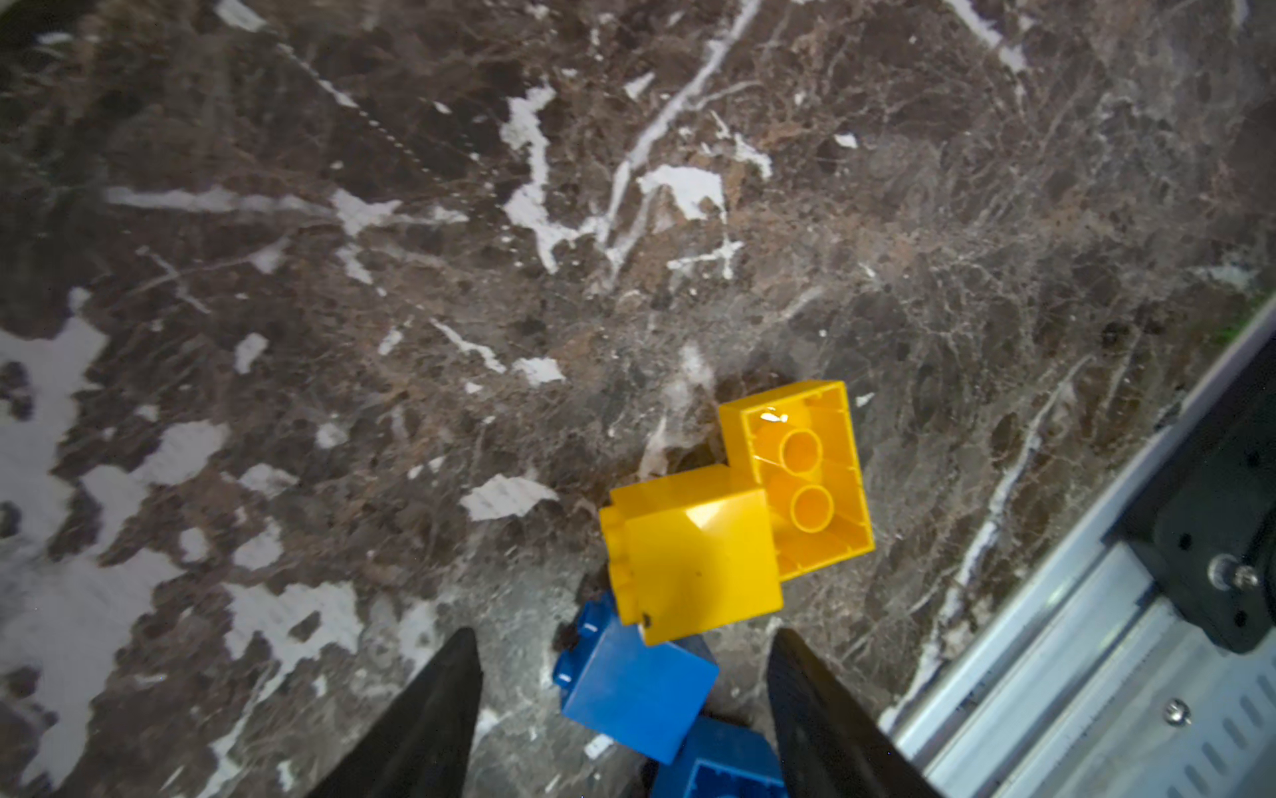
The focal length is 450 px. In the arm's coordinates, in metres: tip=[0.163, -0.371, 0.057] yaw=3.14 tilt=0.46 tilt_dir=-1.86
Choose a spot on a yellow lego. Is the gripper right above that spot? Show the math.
Yellow lego: at (684, 525)
Where the gripper would land: (596, 563)
Offset right in the image ≈ 0.019 m
Offset up in the image ≈ 0.019 m
Image right, in the arm's axes = (cos(yaw), sin(yaw)) = (cos(3.14), sin(3.14)) = (-1.000, 0.002)
Image up, in the arm's axes = (-sin(yaw), cos(yaw)) = (-0.002, -1.000)
Move = offset right × image right + offset up × image up = 0.019 × (-1.000, 0.002) + 0.019 × (-0.002, -1.000) = (-0.019, -0.019) m
Goal = tip + move = (0.163, -0.371) + (-0.019, -0.019) = (0.144, -0.390) m
Distance to move = √((-0.019)² + (-0.019)²) = 0.027 m
Lined up (within 0.02 m)? 0.027 ≥ 0.02, so no
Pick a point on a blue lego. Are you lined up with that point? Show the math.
Blue lego: at (635, 688)
Where the gripper would land: (596, 563)
Offset right in the image ≈ 0.010 m
Offset up in the image ≈ -0.031 m
Image right, in the arm's axes = (cos(yaw), sin(yaw)) = (cos(3.14), sin(3.14)) = (-1.000, 0.002)
Image up, in the arm's axes = (-sin(yaw), cos(yaw)) = (-0.002, -1.000)
Move = offset right × image right + offset up × image up = 0.010 × (-1.000, 0.002) + (-0.031) × (-0.002, -1.000) = (-0.010, 0.031) m
Goal = tip + move = (0.163, -0.371) + (-0.010, 0.031) = (0.153, -0.340) m
Distance to move = √((-0.010)² + 0.031²) = 0.033 m
Lined up (within 0.02 m)? 0.033 ≥ 0.02, so no
